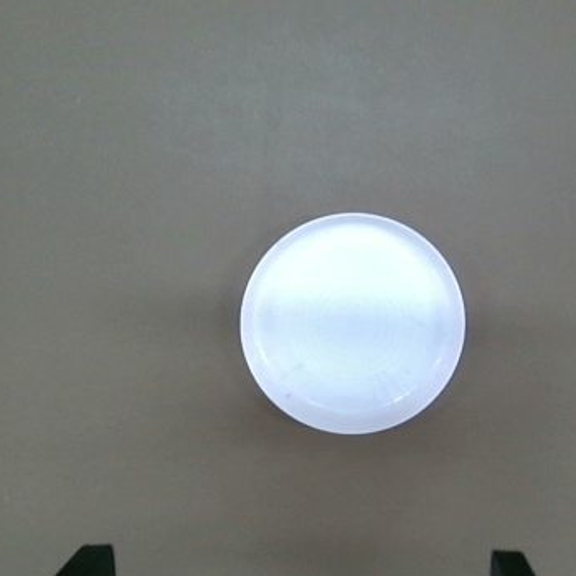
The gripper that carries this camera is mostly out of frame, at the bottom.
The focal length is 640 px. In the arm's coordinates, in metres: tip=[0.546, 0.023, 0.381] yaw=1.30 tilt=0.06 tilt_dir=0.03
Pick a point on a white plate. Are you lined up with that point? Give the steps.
White plate: pixel (352, 312)
Where the gripper would land: (325, 326)
Error right in the image ≈ 0.023 m
Error up in the image ≈ 0.012 m
Image right, in the arm's axes = (cos(yaw), sin(yaw)) = (cos(1.30), sin(1.30)) = (0.267, 0.964)
Image up, in the arm's axes = (-sin(yaw), cos(yaw)) = (-0.964, 0.267)
Move = error right * image right + error up * image up = 0.023 * (0.267, 0.964) + 0.012 * (-0.964, 0.267) = (-0.005, 0.025) m
Target = tip + move = (0.546, 0.023) + (-0.005, 0.025) = (0.541, 0.048) m
Distance to move = sqrt((-0.005)^2 + 0.025^2) = 0.025 m
Lined up (within 0.02 m)? 0.025 >= 0.02, so no
